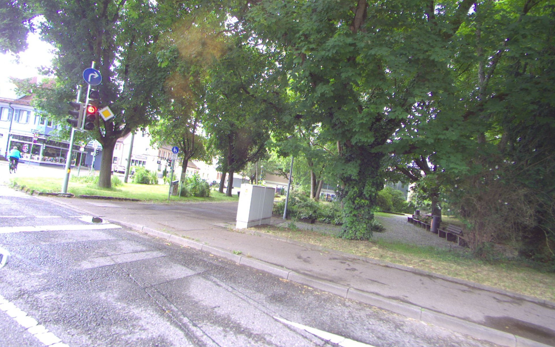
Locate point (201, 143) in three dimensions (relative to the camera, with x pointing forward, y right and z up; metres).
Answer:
(31.69, -8.41, 3.20)

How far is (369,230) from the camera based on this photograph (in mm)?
8589

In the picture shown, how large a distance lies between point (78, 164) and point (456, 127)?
4363cm

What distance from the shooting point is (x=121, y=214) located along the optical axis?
28.3 ft

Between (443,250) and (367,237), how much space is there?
3561 mm

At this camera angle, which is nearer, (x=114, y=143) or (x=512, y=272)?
(x=512, y=272)

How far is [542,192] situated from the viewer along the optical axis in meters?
7.22

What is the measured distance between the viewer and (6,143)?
37.2 meters

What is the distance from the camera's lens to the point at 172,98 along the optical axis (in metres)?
12.5

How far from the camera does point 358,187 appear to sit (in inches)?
341

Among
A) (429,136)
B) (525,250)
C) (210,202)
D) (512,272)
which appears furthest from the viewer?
(210,202)

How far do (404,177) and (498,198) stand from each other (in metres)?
25.2

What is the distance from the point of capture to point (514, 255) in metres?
9.41

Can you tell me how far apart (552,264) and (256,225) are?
8520 mm

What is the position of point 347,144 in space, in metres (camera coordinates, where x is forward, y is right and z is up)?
(8.18, 2.00, 0.80)

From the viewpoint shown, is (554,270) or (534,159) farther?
(534,159)

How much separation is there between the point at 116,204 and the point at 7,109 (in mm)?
40388

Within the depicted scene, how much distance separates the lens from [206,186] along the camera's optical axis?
74.9 feet

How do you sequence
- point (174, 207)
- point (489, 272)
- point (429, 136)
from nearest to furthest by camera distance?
point (429, 136) < point (489, 272) < point (174, 207)

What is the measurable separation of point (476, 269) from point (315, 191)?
3589 cm

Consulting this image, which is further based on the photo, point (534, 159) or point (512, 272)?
point (534, 159)

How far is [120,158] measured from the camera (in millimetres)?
59206

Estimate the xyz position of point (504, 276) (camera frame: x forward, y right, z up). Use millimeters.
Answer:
(6560, 5269, -2308)
